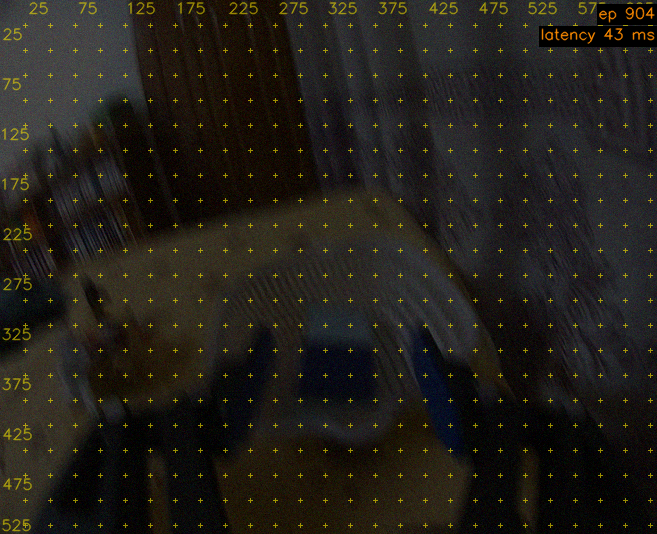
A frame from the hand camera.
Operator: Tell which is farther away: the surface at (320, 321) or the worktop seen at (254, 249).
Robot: The worktop seen at (254, 249).
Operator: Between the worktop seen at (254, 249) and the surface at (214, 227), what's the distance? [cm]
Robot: Roughly 17.3 centimeters.
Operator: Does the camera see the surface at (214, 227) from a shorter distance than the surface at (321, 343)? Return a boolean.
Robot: False
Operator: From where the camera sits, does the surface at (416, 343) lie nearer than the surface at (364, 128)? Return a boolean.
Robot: True
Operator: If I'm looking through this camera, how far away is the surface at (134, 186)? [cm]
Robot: Roughly 113.6 centimeters.
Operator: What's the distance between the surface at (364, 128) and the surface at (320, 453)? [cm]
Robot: Roughly 68.1 centimeters.
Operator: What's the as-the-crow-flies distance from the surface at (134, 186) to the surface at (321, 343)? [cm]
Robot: Roughly 132.1 centimeters.
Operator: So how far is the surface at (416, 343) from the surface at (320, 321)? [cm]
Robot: Roughly 14.9 centimeters.
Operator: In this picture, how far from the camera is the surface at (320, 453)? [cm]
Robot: Roughly 18.3 centimeters.
